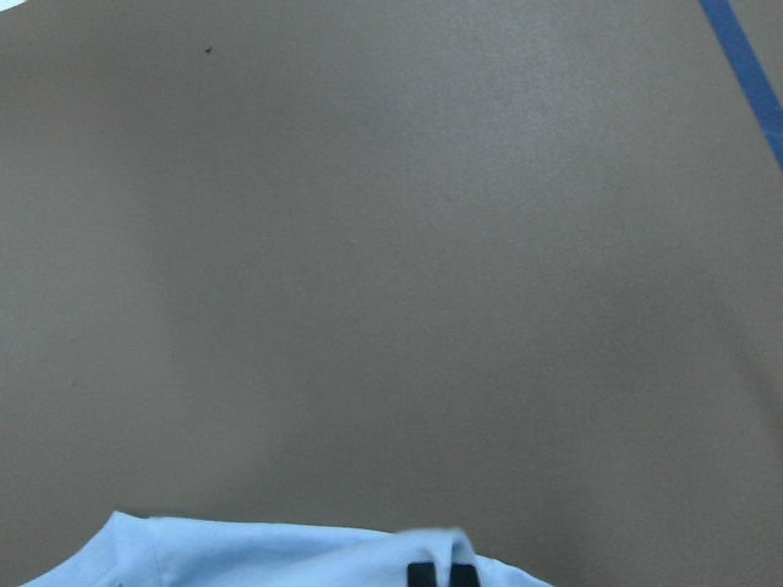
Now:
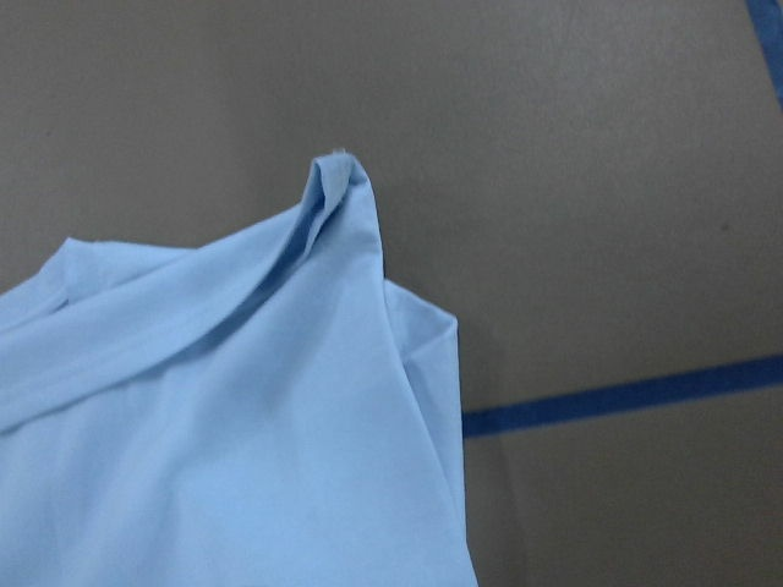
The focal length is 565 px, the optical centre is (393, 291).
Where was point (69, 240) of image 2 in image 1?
[116, 514]
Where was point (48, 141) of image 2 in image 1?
[75, 395]
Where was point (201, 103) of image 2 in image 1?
[253, 353]
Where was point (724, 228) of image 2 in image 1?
out of view
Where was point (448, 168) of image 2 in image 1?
[540, 427]
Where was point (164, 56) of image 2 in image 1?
[204, 301]
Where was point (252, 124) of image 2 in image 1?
[315, 377]
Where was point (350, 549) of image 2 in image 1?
out of view
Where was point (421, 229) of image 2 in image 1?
[520, 495]
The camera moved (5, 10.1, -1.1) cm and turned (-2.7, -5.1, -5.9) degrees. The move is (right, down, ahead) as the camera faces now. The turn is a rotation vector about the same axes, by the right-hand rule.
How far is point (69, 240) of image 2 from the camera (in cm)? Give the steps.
In image 1: (116, 514)
Lens distortion: small
Corrected for the turn = (116, 514) rotated by (2.7, 5.1, 5.9) degrees = (161, 450)
Shift in y = 450 − 240 = 210 px
Pixels from centre = 450 − 291 = 159 px
Depth = (focal length × move down − pixels from centre × move ahead) / shift = (565 × 10.1 − 159 × (-1.1)) / 210 = (5706.5 − (-174.9)) / 210 = 5881.4 / 210 = 28.0 cm
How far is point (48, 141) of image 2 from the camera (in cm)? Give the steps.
In image 1: (75, 395)
Lens distortion: small
Corrected for the turn = (75, 395) rotated by (2.7, 5.1, 5.9) degrees = (133, 335)
Shift in y = 335 − 141 = 194 px
Pixels from centre = 335 − 291 = 44 px
Depth = (focal length × move down − pixels from centre × move ahead) / shift = (565 × 10.1 − 44 × (-1.1)) / 194 = (5706.5 − (-48.4)) / 194 = 5754.9 / 194 = 29.7 cm
